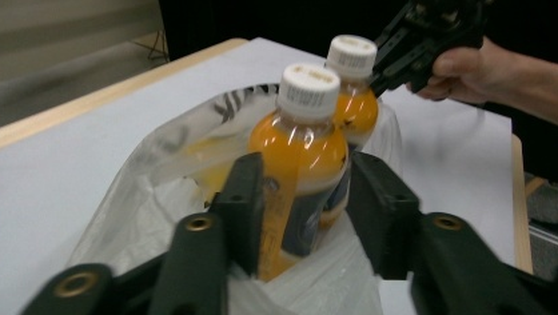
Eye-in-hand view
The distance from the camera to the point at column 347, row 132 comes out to 19.7 cm.
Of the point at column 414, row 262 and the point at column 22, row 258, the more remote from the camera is the point at column 22, row 258.
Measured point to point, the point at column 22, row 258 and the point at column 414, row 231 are 28.8 cm apart.
